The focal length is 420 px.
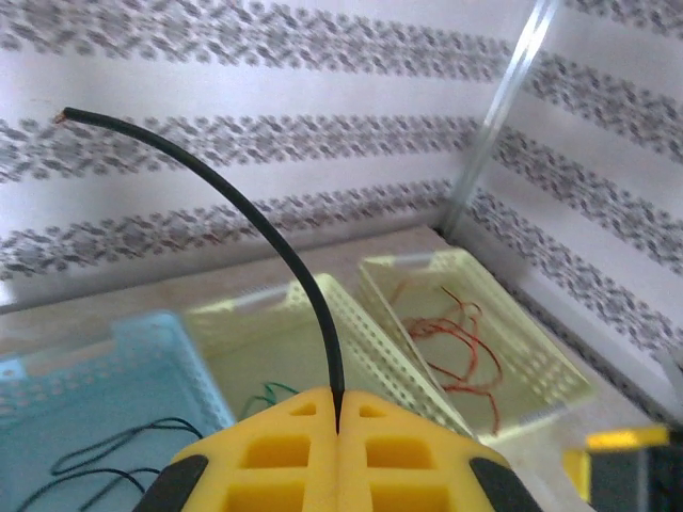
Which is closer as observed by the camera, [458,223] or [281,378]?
[281,378]

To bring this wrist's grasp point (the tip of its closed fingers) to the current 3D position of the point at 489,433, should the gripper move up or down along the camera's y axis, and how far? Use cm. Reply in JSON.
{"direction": "down", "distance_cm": 14.7}

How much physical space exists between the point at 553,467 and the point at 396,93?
0.564m

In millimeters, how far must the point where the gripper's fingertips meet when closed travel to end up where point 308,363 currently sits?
470

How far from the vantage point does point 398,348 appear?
49.5 cm

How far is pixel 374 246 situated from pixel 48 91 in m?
0.549

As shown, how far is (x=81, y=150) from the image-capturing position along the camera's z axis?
467mm

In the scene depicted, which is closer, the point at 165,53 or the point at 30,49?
the point at 30,49

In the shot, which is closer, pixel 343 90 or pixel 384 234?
pixel 343 90

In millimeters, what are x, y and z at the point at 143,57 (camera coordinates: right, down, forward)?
(-204, -216, 444)

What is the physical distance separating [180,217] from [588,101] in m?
0.656

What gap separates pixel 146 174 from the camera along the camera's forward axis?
524 millimetres

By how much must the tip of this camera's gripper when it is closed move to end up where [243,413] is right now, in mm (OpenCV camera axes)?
(-104, 141, 383)

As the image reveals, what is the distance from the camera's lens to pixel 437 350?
0.619m

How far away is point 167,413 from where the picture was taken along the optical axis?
0.455 m

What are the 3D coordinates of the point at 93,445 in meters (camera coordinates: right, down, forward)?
(-0.241, 0.186, 0.414)

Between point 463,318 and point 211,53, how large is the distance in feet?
1.730

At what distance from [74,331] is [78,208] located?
151 millimetres

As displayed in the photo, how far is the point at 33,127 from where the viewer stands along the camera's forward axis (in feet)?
1.407

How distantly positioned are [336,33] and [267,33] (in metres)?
0.098

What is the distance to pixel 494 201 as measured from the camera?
845mm

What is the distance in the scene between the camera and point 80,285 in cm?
56.5

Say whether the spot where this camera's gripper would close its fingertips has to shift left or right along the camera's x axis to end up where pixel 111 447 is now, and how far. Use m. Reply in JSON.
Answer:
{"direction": "left", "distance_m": 0.223}

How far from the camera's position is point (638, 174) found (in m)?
0.627

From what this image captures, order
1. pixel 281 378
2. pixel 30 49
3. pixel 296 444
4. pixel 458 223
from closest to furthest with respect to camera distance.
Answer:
pixel 296 444 → pixel 30 49 → pixel 281 378 → pixel 458 223

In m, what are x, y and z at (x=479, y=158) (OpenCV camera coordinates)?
(0.290, -0.202, 0.835)

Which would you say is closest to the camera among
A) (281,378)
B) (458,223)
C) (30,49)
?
(30,49)
